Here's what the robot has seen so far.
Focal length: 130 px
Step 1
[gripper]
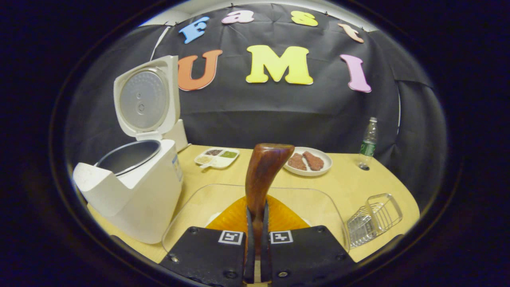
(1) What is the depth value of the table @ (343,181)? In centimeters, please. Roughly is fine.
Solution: Maybe 32 cm.
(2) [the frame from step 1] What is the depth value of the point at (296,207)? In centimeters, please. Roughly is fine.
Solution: 24 cm, roughly.
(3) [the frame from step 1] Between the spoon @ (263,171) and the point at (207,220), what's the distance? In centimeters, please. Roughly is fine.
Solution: Just about 22 cm.
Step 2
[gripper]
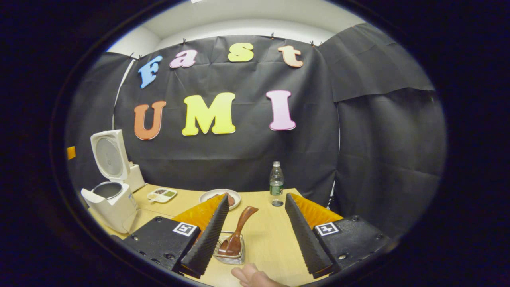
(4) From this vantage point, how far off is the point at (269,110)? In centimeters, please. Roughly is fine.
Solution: It's about 75 cm away.
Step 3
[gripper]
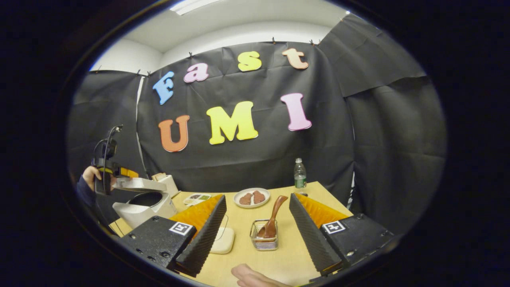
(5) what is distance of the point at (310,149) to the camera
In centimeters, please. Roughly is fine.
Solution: It's roughly 82 cm from the lens.
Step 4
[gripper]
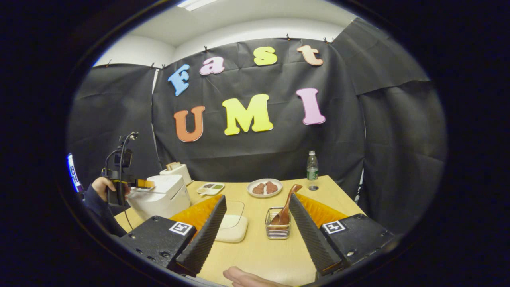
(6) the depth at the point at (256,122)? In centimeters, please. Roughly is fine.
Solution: Roughly 87 cm from the viewpoint.
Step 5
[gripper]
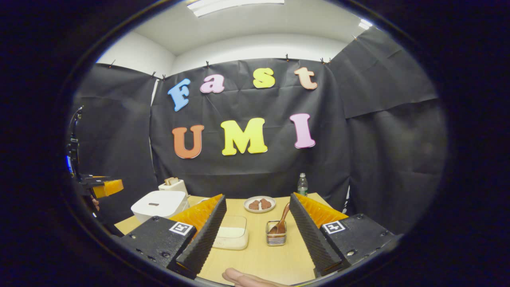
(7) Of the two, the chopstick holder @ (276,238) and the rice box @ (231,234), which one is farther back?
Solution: The rice box is farther.
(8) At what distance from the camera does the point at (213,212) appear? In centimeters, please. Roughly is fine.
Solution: It's about 10 cm away.
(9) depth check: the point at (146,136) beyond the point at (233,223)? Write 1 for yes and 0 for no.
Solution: 1
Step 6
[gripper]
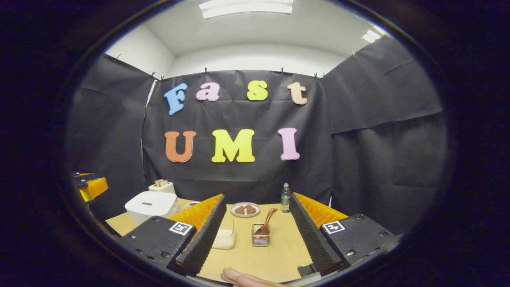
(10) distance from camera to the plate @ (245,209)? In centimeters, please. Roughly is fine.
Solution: 72 cm.
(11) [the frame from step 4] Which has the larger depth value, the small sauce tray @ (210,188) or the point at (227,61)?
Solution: Looks like the point at (227,61).
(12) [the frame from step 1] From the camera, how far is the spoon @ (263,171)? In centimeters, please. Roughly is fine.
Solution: Roughly 9 cm.
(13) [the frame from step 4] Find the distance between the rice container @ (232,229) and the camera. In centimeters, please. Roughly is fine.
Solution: I'd estimate 33 cm.
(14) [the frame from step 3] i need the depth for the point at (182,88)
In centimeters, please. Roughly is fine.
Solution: Roughly 83 cm.
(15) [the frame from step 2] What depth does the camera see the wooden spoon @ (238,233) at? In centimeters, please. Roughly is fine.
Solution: It's 23 cm away.
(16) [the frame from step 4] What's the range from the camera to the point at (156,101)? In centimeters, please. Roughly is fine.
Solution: The camera is 87 cm from the point at (156,101).
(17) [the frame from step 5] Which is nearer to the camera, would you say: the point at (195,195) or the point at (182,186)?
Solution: I'd say the point at (182,186).
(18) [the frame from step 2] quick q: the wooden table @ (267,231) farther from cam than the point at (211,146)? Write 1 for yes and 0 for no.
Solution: 0
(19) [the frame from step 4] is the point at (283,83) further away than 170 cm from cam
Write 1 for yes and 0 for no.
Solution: 0
